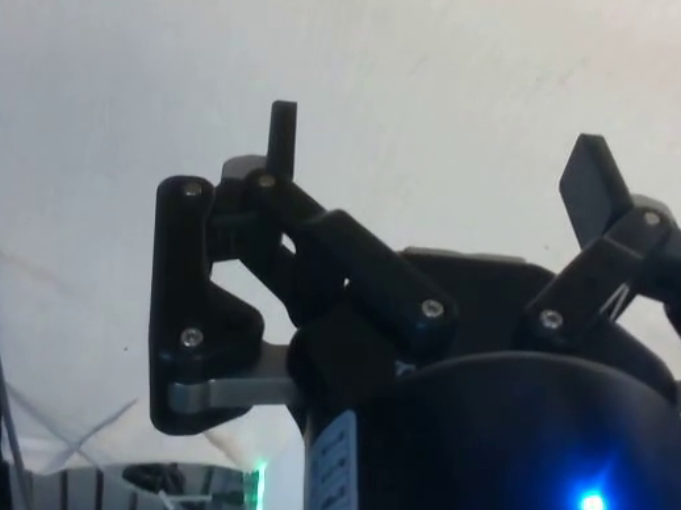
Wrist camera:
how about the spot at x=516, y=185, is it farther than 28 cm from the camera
yes
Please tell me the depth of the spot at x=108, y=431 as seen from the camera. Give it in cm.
approximately 81.7 cm
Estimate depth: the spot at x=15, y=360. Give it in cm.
approximately 74.9 cm
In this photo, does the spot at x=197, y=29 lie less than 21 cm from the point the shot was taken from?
no
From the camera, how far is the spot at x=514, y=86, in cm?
approximately 54.7 cm
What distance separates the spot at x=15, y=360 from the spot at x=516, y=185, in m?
approximately 0.486 m
